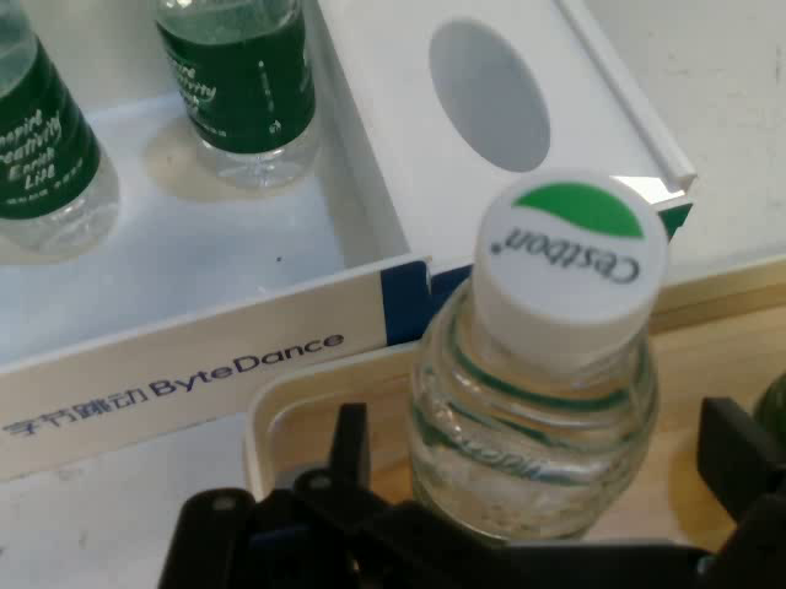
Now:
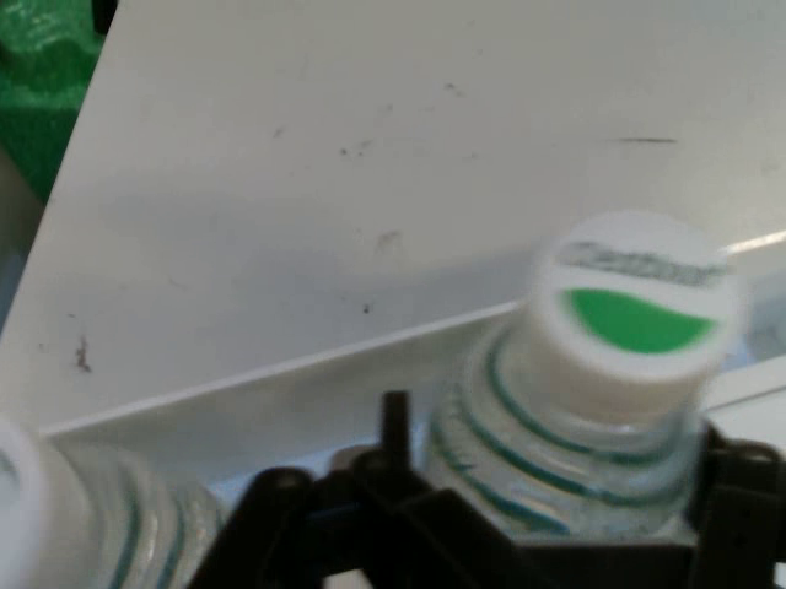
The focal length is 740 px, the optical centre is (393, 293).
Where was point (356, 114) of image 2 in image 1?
out of view
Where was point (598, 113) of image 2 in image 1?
out of view
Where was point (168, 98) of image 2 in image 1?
out of view
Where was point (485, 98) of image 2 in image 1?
out of view
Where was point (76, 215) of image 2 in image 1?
out of view
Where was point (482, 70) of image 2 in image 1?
out of view
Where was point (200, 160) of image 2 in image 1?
out of view
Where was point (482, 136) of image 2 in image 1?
out of view
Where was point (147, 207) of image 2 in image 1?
out of view
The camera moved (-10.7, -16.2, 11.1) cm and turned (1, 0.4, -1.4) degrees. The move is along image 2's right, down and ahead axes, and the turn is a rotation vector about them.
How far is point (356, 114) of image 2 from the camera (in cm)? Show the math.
Same point in image 1: out of view, so can't triangulate
Estimated depth ≈ 39.1 cm
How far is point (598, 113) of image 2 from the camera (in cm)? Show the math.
Same point in image 1: out of view, so can't triangulate
Estimated depth ≈ 38.8 cm
